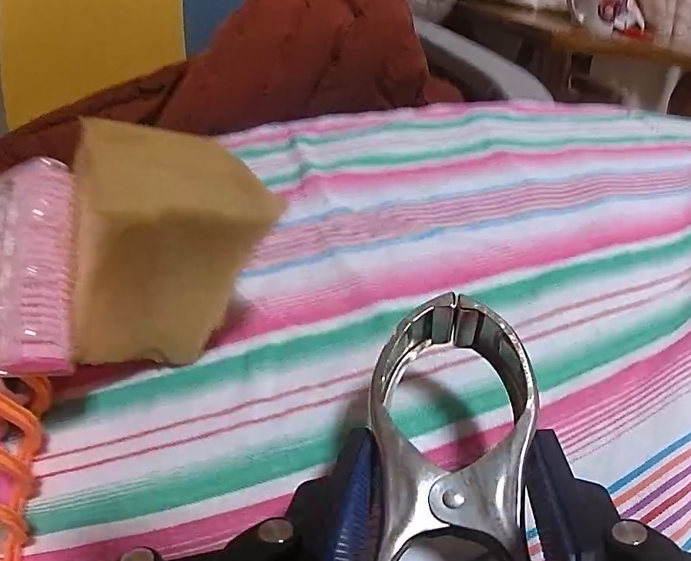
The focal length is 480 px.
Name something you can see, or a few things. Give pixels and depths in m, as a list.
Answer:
- sponge (160, 254): 0.134 m
- metal spring clamp (453, 431): 0.145 m

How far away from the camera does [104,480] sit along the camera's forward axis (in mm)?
136

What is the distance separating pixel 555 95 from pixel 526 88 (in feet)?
1.011

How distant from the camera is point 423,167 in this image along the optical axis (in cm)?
28.6

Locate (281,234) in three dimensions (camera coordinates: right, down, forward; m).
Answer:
(-0.032, -0.023, 0.236)

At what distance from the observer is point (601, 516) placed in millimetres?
70

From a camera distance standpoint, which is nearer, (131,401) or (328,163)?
(131,401)

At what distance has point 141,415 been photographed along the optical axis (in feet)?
0.515

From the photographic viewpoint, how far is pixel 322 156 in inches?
11.85

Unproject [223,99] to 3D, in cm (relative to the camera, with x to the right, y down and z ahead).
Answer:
(-10.0, -13.9, 34.3)

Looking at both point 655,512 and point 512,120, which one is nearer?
point 655,512

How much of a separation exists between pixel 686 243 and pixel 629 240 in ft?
0.135

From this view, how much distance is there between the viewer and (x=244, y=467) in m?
0.141

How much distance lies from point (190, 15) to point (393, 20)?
508 mm

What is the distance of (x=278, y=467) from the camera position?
14.0 centimetres

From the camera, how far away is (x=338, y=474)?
96 mm

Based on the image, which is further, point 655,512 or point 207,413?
point 207,413

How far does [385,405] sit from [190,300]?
0.077m
